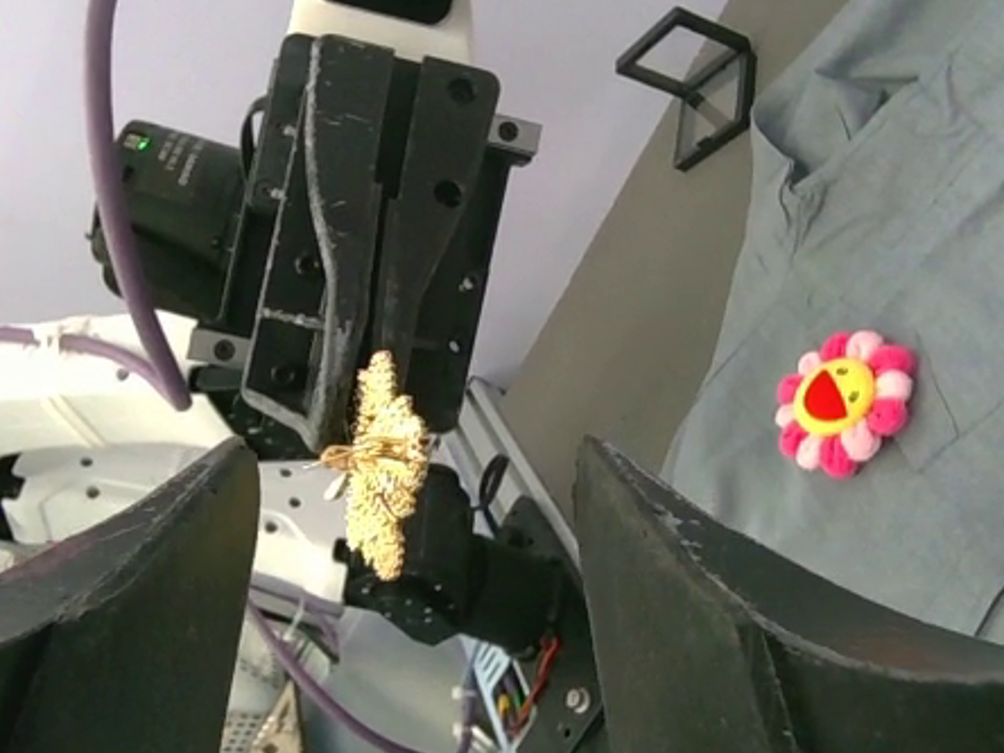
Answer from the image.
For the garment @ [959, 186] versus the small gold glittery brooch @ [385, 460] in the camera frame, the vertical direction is up.
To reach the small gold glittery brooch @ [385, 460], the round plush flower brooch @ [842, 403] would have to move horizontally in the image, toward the left.
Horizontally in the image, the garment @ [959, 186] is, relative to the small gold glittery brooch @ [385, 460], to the right.
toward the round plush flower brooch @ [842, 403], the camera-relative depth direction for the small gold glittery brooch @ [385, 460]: farther
